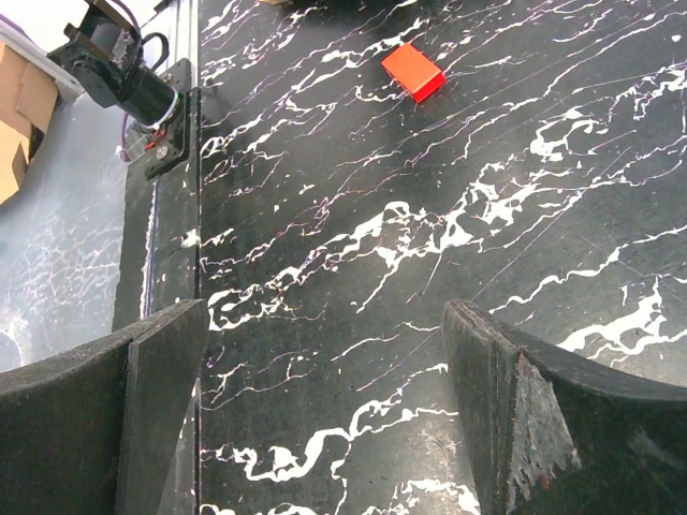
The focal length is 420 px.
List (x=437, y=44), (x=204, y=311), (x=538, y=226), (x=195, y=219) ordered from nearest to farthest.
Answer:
(x=204, y=311)
(x=538, y=226)
(x=437, y=44)
(x=195, y=219)

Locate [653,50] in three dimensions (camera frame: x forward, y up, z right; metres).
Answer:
(0.271, 0.137, 0.201)

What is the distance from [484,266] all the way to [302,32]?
0.369 m

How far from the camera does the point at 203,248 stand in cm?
42.4

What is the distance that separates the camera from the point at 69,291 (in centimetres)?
53.0

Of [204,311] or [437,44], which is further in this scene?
[437,44]

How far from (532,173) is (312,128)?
0.215m

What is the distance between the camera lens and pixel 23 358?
1.721ft

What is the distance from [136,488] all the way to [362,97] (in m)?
0.364

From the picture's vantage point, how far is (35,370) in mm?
81

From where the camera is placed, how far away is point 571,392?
0.231 feet

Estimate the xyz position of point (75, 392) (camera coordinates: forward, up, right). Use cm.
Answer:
(8.0, -2.5, -5.1)

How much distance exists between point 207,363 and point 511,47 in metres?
0.358

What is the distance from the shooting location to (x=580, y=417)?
6.8cm

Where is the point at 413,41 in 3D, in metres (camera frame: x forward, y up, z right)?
(0.386, 0.203, 0.064)

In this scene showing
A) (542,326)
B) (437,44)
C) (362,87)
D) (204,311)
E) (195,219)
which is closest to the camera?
(204,311)

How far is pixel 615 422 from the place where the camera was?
0.060 meters

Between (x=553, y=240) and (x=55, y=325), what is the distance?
0.557 m

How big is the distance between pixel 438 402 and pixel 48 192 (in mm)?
720

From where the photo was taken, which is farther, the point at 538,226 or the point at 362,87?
the point at 362,87

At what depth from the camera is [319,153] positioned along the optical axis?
39.2 cm

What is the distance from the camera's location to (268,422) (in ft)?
1.016

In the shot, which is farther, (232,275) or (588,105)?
(232,275)
